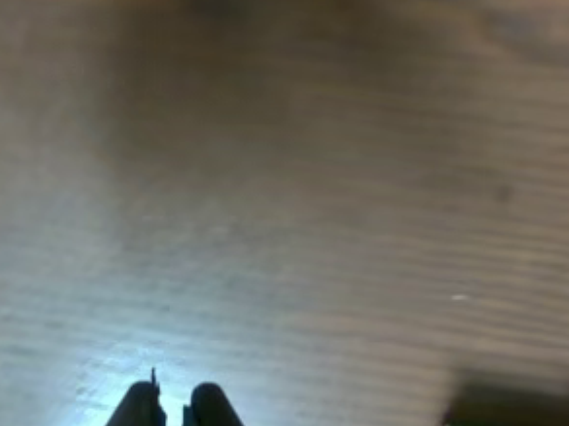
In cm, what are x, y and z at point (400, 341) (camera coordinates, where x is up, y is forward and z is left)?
(-3.6, 18.7, -3.1)

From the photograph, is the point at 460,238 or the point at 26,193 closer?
the point at 26,193

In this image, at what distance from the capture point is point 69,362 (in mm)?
169

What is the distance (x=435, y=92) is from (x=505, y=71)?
0.020 metres

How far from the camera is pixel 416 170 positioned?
0.182m

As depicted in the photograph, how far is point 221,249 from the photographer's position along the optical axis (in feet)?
0.569

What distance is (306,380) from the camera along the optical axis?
0.183 m

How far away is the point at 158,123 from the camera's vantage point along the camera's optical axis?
166mm

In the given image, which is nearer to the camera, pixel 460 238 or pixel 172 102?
pixel 172 102

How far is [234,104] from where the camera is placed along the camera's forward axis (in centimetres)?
16.9

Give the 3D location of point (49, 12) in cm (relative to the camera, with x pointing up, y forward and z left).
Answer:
(5.3, 15.7, 6.1)

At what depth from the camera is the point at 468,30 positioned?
18.0 cm

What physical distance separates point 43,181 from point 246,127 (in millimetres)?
56

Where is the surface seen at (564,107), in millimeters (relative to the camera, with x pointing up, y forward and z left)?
(29, 188, -75)

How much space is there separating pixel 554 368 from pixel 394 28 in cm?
10.7

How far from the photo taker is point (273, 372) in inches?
7.11

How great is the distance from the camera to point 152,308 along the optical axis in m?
0.172

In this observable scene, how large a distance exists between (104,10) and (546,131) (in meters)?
0.125

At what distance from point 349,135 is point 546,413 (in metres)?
0.099

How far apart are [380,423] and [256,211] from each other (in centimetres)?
7.1
